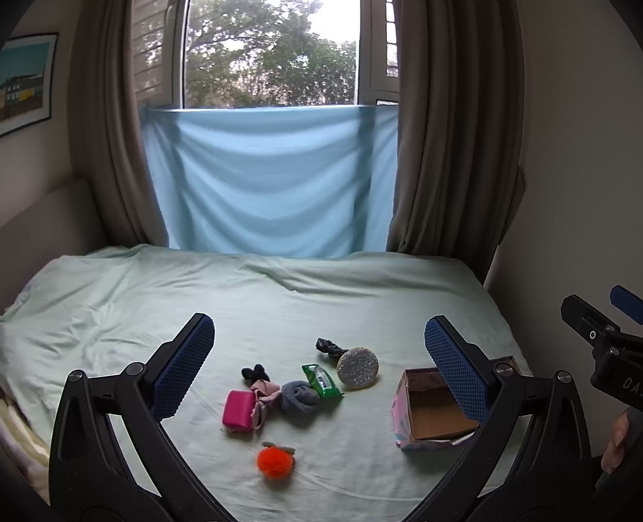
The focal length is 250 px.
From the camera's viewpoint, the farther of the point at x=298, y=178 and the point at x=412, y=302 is the point at x=298, y=178.
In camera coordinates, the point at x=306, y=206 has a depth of 109.0 cm.
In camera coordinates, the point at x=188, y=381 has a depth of 8.7 cm.
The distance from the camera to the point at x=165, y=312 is 75.3 cm.
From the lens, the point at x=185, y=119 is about 89.4 cm away.
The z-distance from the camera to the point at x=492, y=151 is 79.6 cm.
